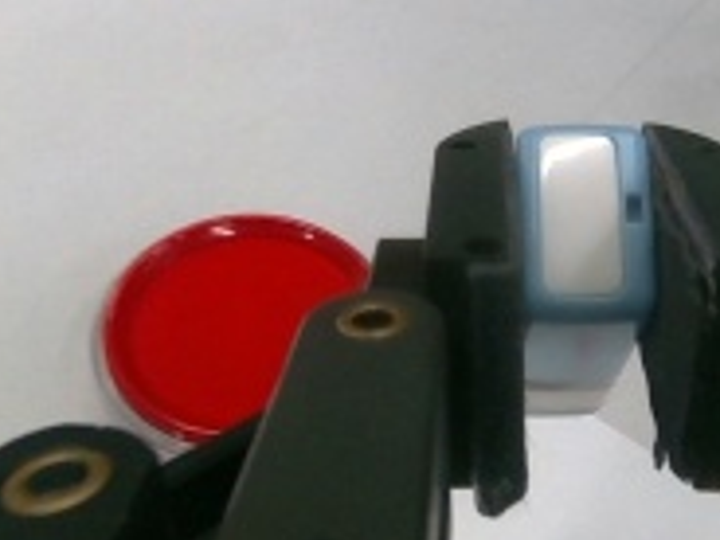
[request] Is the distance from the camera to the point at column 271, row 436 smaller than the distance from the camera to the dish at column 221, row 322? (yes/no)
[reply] yes
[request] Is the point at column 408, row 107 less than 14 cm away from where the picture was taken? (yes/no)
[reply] no
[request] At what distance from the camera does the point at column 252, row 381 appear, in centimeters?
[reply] 23.0
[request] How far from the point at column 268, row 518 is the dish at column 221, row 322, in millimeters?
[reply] 185
